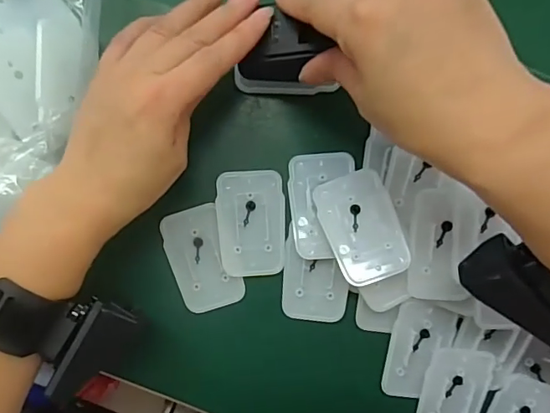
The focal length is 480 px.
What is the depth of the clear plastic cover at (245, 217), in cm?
32.4
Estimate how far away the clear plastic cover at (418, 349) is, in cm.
32.5
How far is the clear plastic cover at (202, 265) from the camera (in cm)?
32.8
